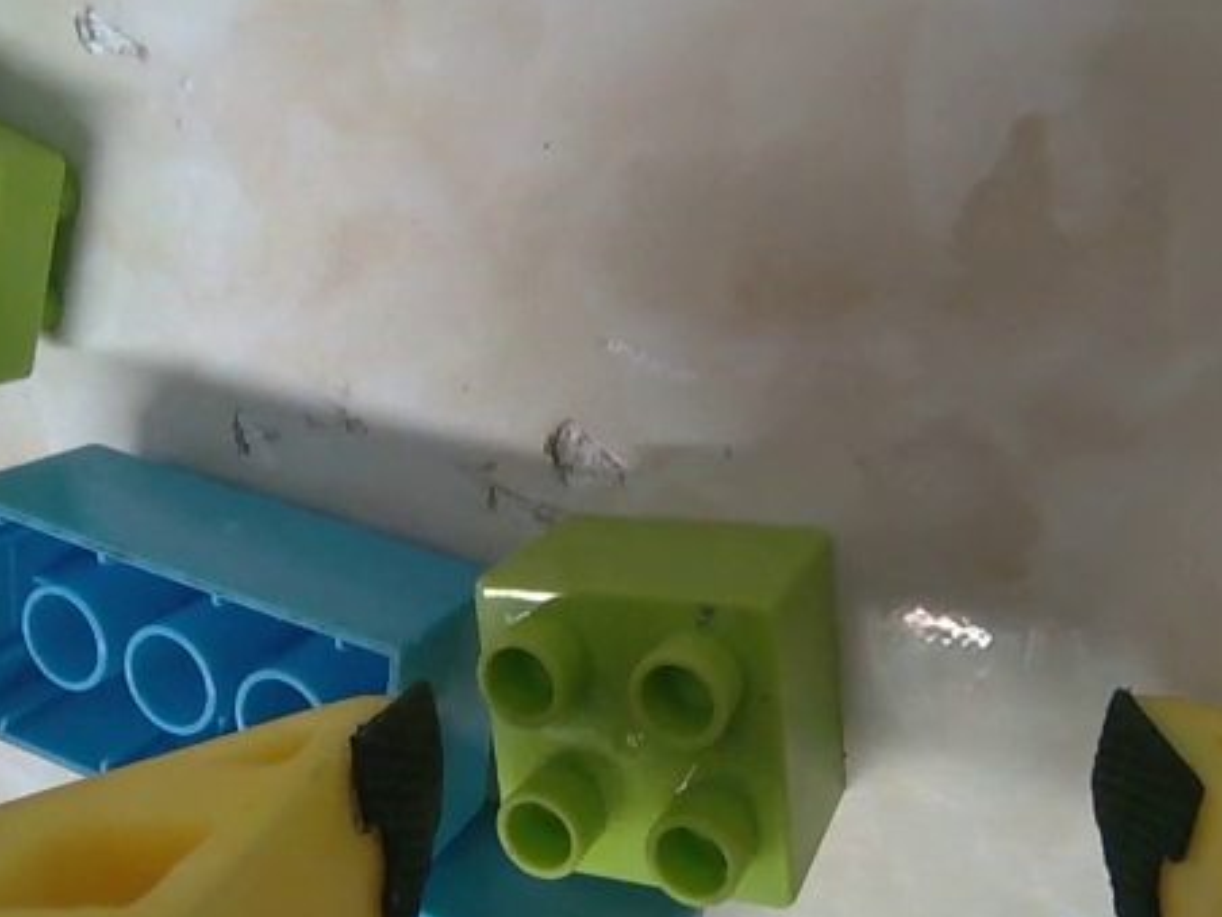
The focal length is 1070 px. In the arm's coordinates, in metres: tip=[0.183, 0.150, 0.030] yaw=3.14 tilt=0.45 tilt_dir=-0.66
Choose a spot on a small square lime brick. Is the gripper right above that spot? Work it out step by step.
Small square lime brick: pixel (663, 729)
Spot straight below the gripper: (784, 719)
Error right in the image ≈ -0.011 m
Error up in the image ≈ -0.001 m
Image right, in the arm's axes = (cos(yaw), sin(yaw)) = (cos(3.14), sin(3.14)) = (-1.000, 0.002)
Image up, in the arm's axes = (-sin(yaw), cos(yaw)) = (-0.002, -1.000)
Move = error right · image right + error up · image up = -0.011 · (-1.000, 0.002) + (-0.001) · (-0.002, -1.000) = (0.011, 0.001) m
New position = tip + move = (0.183, 0.150) + (0.011, 0.001) = (0.194, 0.151) m
Distance to move = √(0.011² + 0.001²) = 0.011 m
Lined up (within 0.02 m)? 0.011 < 0.02, so yes
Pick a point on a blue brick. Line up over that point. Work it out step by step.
Blue brick: pixel (163, 620)
Spot straight below the gripper: (784, 719)
Error right in the image ≈ -0.074 m
Error up in the image ≈ 0.000 m
Image right, in the arm's axes = (cos(yaw), sin(yaw)) = (cos(3.14), sin(3.14)) = (-1.000, 0.002)
Image up, in the arm's axes = (-sin(yaw), cos(yaw)) = (-0.002, -1.000)
Move = error right · image right + error up · image up = -0.074 · (-1.000, 0.002) + 0.000 · (-0.002, -1.000) = (0.074, 0.000) m
New position = tip + move = (0.183, 0.150) + (0.074, 0.000) = (0.257, 0.150) m
Distance to move = √(0.074² + 0.000²) = 0.074 m
Lined up already (within 0.02 m)? 0.074 ≥ 0.02, so no
